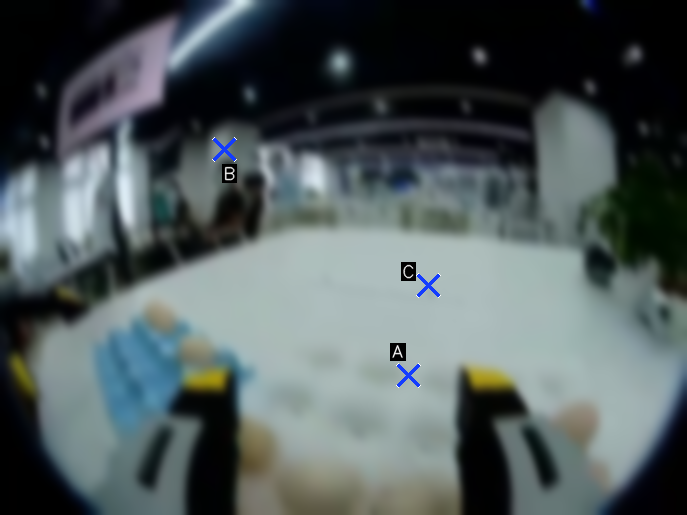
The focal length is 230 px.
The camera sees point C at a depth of 1.3 ft.
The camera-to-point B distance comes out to 11.4 ft.
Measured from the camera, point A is 0.6 ft away.
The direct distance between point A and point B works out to 15.3 ft.
